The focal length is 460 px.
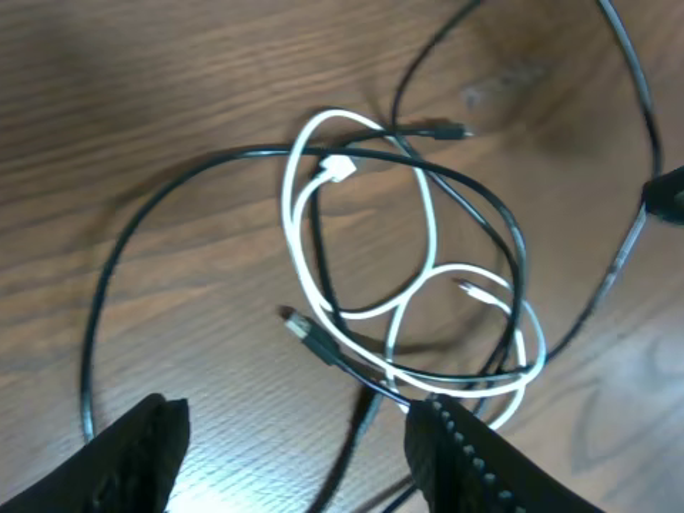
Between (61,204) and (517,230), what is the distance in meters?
0.274

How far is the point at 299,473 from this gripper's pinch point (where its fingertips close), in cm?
17.0

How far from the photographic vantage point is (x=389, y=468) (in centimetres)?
26.6

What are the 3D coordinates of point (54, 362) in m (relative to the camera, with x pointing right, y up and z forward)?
(-0.130, -0.048, 0.198)

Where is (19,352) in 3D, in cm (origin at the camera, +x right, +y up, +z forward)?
(-14.3, -4.3, 19.2)

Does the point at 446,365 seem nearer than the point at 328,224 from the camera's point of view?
No

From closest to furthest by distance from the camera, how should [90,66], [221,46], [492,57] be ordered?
[90,66], [221,46], [492,57]

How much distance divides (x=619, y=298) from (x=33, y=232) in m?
0.388

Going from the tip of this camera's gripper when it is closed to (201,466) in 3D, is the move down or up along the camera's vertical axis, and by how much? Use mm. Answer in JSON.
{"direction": "down", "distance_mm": 70}

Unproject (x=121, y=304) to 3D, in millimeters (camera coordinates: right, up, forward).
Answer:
(-106, -23, 213)

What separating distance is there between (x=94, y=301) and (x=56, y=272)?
0.022m

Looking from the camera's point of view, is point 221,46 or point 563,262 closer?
point 221,46

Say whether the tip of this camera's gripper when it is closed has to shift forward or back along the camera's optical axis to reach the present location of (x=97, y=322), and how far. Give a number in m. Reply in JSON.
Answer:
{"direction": "forward", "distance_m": 0.113}

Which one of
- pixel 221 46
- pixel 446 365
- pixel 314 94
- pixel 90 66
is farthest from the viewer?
pixel 446 365

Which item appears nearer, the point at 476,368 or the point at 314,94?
the point at 314,94

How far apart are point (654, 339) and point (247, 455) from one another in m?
0.326

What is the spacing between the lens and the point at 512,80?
0.341 meters

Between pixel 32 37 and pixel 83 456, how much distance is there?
0.742ft

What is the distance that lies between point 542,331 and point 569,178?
11.6cm

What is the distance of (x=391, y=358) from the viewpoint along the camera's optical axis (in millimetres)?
274

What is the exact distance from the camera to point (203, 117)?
0.240 metres

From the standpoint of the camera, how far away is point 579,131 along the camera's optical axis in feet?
1.199

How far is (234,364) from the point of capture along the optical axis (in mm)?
234

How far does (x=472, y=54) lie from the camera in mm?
327

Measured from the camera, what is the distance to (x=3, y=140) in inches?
7.79

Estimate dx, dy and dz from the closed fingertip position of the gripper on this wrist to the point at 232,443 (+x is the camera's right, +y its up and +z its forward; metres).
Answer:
(-0.046, -0.061, 0.135)

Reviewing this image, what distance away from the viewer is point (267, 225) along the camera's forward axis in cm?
24.9
